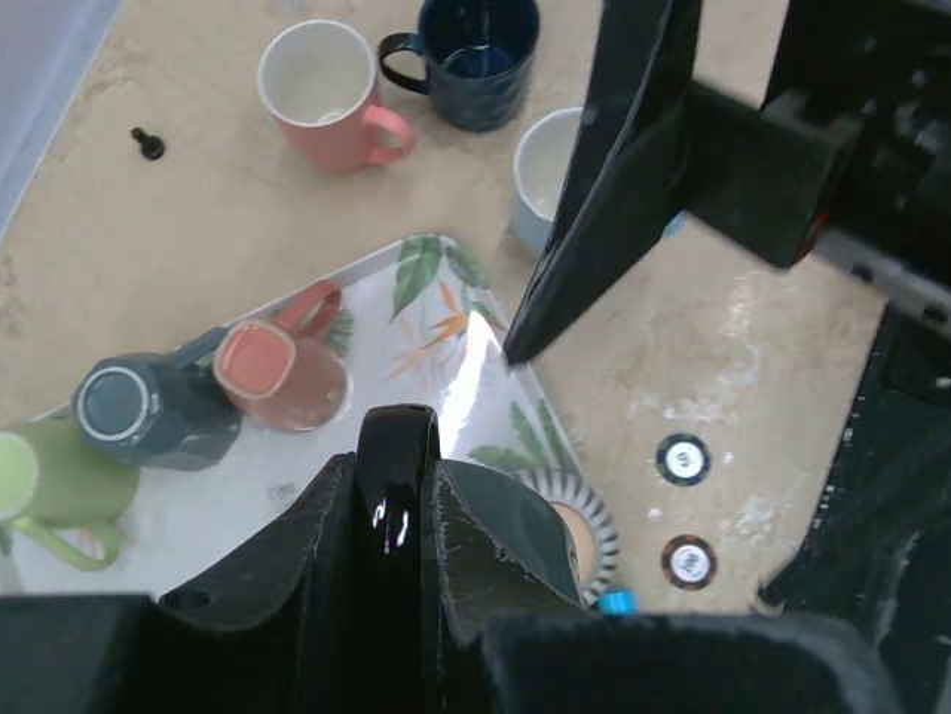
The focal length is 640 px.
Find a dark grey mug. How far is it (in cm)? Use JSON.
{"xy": [156, 415], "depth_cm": 39.9}
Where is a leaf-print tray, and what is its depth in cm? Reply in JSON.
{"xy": [419, 326], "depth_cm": 50.9}
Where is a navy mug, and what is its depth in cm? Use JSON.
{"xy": [471, 40], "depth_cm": 52.6}
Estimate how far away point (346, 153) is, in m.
0.489
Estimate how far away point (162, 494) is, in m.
0.502
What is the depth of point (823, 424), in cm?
47.9
